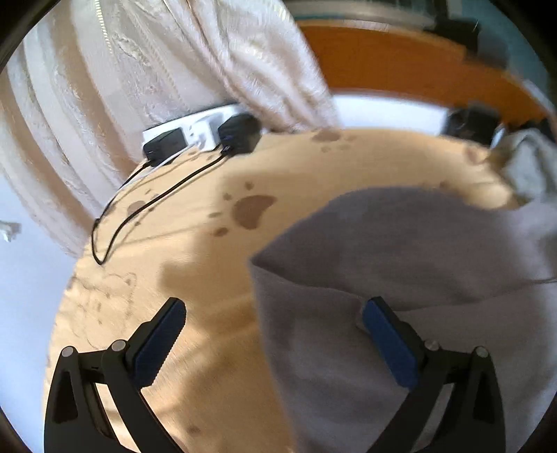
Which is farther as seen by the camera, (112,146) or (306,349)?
(112,146)

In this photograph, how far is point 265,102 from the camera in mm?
202

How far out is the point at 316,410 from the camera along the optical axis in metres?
0.079

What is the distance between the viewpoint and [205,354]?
11.9 cm

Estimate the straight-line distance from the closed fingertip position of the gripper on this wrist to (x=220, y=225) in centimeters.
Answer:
8.7

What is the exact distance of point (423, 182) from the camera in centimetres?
17.8

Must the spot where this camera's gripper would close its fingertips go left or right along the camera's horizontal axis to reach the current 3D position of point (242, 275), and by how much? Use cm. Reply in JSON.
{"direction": "left", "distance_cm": 2.3}

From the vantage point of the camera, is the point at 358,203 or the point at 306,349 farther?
the point at 358,203

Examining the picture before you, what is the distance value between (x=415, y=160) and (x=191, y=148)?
1.043 feet

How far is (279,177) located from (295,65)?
148 mm

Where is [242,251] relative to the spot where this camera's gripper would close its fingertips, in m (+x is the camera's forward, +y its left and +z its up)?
(0.035, 0.024, 0.024)

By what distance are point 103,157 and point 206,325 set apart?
0.378 m

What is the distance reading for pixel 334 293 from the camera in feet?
0.356

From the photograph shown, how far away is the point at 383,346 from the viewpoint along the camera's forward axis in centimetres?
7.6

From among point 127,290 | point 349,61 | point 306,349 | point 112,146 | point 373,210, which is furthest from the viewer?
point 112,146

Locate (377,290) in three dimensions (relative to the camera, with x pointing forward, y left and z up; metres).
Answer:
(0.110, -0.059, -0.030)

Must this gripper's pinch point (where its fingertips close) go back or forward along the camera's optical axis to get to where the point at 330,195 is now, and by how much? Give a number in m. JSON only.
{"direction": "forward", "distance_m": 0.056}

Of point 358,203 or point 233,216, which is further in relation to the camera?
point 233,216

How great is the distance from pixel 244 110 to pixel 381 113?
0.204 metres

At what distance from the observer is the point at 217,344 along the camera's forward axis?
4.82 inches

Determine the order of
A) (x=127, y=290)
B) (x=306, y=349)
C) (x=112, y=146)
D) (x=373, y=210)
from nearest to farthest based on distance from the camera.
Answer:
(x=306, y=349)
(x=373, y=210)
(x=127, y=290)
(x=112, y=146)

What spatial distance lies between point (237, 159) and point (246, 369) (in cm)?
22.7

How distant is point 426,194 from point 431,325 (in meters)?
0.096

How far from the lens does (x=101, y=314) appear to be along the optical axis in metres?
0.147

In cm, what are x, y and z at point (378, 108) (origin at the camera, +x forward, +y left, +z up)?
(24.7, -15.5, 19.2)

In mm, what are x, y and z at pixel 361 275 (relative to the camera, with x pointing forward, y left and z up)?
(116, -51, -22)

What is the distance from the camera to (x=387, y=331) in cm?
7.5
